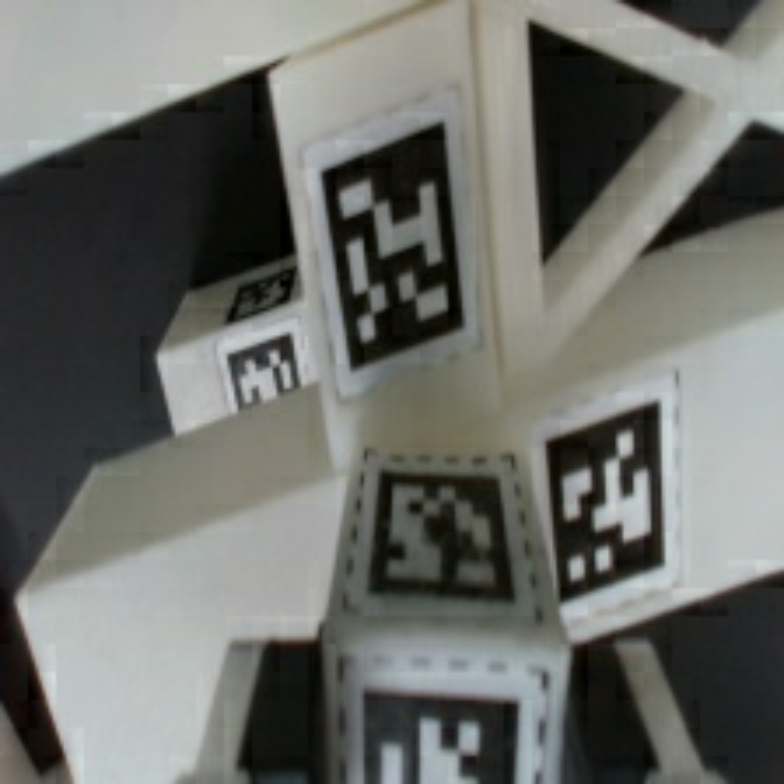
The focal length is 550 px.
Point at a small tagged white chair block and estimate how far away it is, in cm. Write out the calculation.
Pixel: (446, 652)
Edge pixels: (330, 617), (554, 617)
Size in pixels = 554 − 330 = 224 px
True size ≈ 2.7 cm
Distance = focal length × true size ÷ size in pixels = 550 × 2.7 ÷ 224 = 6.6 cm
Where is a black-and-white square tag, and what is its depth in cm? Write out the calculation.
Pixel: (386, 197)
Edge pixels: (320, 253), (463, 235)
Size in pixels = √((463 − 320)² + (253 − 235)²) = 144 px
True size ≈ 2.4 cm
Distance = focal length × true size ÷ size in pixels = 550 × 2.4 ÷ 144 = 9.2 cm
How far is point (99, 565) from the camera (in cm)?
10.1
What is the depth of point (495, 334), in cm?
10.5
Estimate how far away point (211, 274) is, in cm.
19.1
